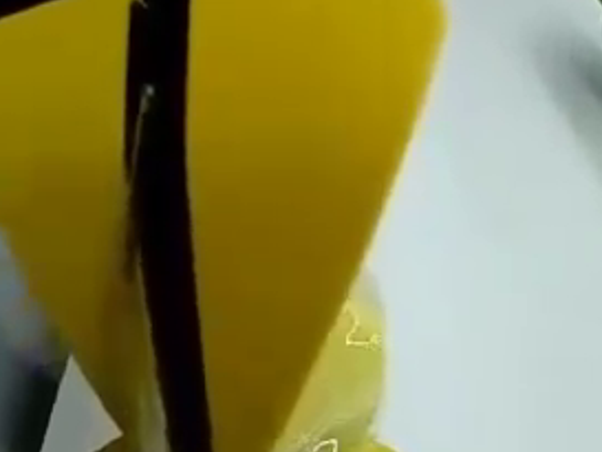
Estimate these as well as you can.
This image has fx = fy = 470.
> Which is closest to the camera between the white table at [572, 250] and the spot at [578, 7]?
the white table at [572, 250]
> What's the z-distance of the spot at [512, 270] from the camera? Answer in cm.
~38.6 cm
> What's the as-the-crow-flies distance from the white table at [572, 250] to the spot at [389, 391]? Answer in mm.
~244 mm
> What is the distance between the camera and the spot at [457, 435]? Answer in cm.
~29.2 cm
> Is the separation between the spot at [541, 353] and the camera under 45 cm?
yes
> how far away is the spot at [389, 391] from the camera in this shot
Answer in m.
~0.311 m
